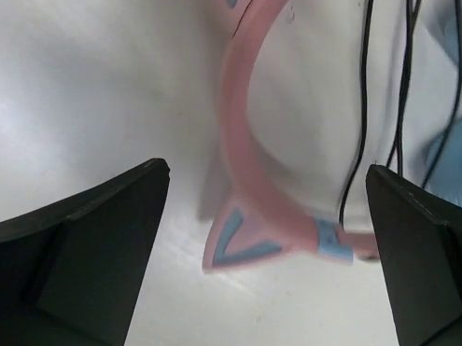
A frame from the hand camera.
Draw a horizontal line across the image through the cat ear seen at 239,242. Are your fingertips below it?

No.

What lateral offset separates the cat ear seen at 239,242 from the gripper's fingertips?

Left: 0.6 in.

